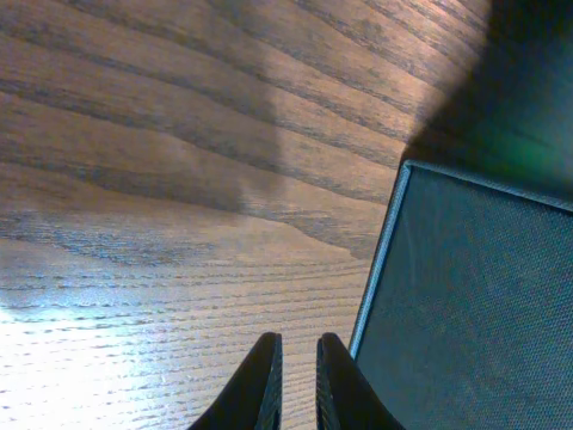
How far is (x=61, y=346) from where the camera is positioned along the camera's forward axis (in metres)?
0.106

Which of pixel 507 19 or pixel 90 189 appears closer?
pixel 90 189

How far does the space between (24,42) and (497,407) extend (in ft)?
0.505

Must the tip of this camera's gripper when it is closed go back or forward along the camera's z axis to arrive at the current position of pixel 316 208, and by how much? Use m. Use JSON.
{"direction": "forward", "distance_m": 0.039}

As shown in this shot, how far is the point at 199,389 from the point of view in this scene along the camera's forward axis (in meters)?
0.135

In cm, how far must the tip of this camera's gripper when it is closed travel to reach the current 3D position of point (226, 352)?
4.8

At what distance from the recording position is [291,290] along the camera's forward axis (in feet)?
0.462

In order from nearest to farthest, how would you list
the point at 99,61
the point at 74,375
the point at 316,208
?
the point at 99,61 → the point at 74,375 → the point at 316,208

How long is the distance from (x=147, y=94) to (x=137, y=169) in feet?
0.061

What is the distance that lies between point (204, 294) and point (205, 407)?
0.047 m

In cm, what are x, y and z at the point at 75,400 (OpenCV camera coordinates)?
(-6.1, 5.4, 11.3)

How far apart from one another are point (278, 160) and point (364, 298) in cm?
7.5

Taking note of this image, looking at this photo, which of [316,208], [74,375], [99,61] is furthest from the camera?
[316,208]

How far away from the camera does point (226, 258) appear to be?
0.401ft

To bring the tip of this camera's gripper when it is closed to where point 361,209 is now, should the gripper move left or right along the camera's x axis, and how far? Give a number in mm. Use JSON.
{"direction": "right", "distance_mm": 26}

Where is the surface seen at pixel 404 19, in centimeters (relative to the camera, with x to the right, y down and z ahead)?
(3.8, -6.4, 12.5)

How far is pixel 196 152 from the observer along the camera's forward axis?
0.106 m

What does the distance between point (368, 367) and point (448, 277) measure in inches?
2.21

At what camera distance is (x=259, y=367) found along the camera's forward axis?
0.074 meters

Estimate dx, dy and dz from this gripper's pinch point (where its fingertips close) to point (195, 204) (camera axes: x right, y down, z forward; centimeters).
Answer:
(-2.8, -3.7, 1.6)

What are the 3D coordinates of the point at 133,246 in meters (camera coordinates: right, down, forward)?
(-0.042, 0.009, 0.106)

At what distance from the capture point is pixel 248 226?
0.122 m

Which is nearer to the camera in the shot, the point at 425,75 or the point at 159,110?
the point at 159,110

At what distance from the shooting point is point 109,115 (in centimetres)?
9.2

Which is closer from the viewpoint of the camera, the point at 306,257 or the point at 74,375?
the point at 74,375

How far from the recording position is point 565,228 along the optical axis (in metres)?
0.099

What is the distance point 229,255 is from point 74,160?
0.051 metres
